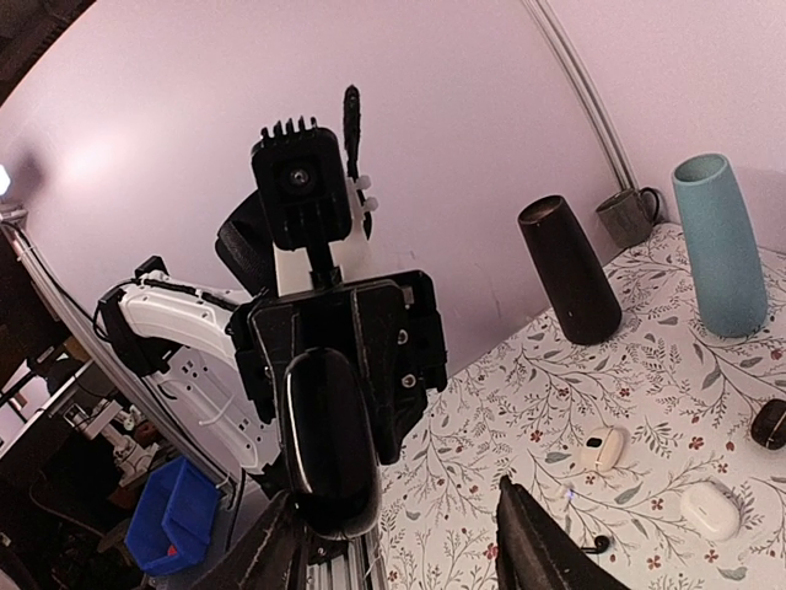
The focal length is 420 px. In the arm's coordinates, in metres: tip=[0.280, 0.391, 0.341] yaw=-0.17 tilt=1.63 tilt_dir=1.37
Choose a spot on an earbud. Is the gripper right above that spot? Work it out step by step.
Earbud: pixel (602, 541)
Spot straight below the gripper: below the picture
Gap right in the picture: about 0.029 m
Gap up in the picture: about 0.144 m
Picture right, in the arm's axes = (cos(yaw), sin(yaw)) = (cos(-0.17), sin(-0.17)) = (0.986, -0.169)
Picture up, in the arm's axes = (-sin(yaw), cos(yaw)) = (0.169, 0.986)
Move = gap right * picture right + gap up * picture up = 0.029 * (0.986, -0.169) + 0.144 * (0.169, 0.986) = (0.053, 0.137) m
Goal = tip + move = (0.280, 0.391) + (0.053, 0.137) = (0.333, 0.528) m
Distance to move = sqrt(0.053^2 + 0.137^2) = 0.147 m
Lined up (within 0.02 m)? 0.147 >= 0.02, so no
